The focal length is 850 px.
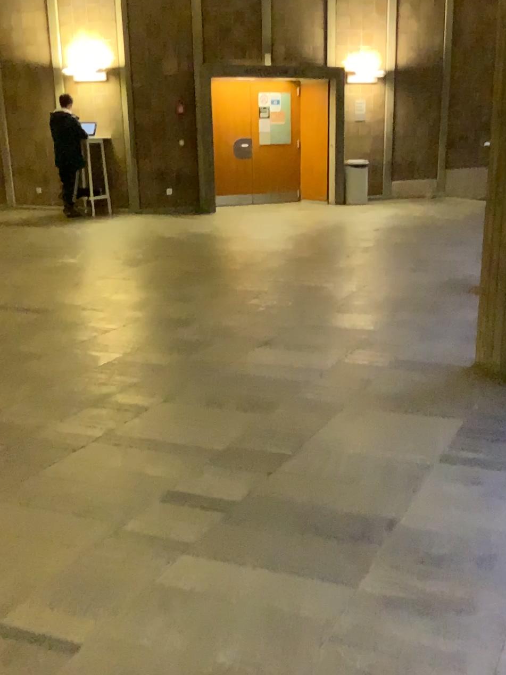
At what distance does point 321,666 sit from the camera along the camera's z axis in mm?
2150

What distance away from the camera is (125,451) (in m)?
3.65

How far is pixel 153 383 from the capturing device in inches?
180

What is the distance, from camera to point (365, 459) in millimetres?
3516

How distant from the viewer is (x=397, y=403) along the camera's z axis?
4213mm

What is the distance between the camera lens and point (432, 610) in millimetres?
2396

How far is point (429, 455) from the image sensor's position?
3.55 metres

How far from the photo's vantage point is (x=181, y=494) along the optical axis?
3212mm

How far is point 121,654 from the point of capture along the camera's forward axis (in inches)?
87.8

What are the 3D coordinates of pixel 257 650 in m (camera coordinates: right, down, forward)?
(0.01, 0.84, 2.23)

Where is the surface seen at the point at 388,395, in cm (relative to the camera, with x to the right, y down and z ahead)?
(70, 30, 433)

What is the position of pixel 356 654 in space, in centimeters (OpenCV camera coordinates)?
(28, 84, 220)
